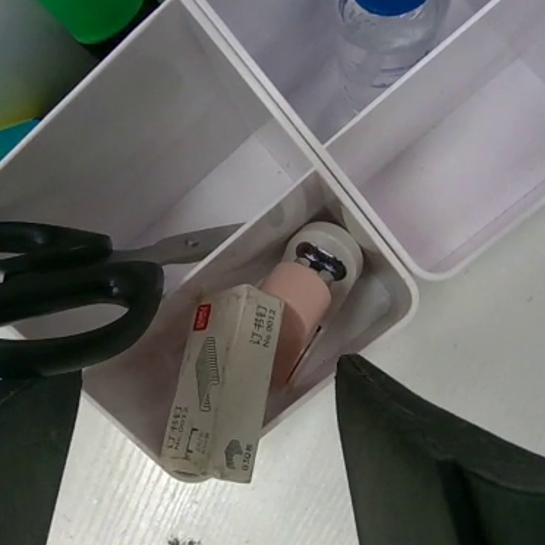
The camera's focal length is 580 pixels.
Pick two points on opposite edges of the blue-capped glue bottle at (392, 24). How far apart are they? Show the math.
True size ≈ 2.7 cm
Opposite edges: (339, 23), (439, 26)
Size in pixels = √((439 - 339)² + (26 - 23)²) = 100 px
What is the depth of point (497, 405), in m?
0.224
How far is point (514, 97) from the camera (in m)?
0.220
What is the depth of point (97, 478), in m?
0.262
